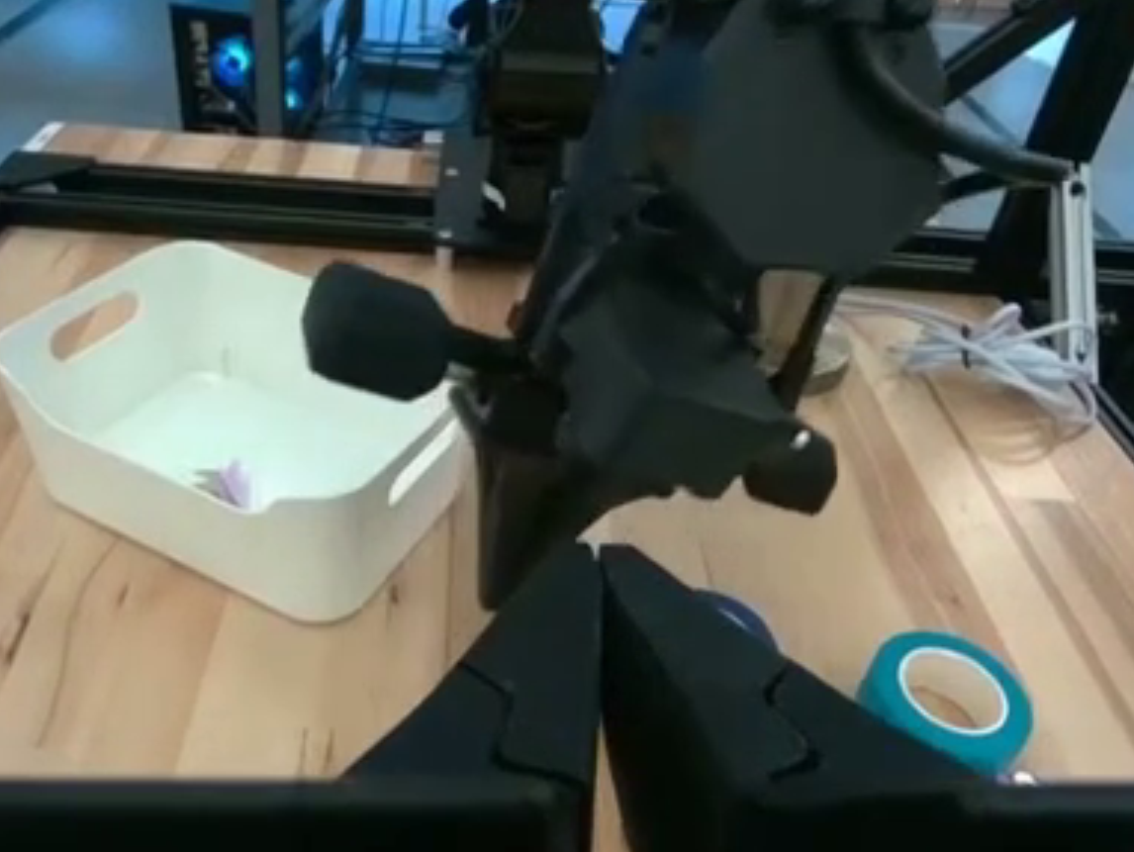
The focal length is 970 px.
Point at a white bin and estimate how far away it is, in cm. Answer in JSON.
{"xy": [185, 396], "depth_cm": 52.6}
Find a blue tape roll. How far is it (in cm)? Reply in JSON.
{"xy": [930, 660], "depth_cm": 39.9}
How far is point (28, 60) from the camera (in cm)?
329.8
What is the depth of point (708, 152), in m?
0.217
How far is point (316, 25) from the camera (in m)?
2.458
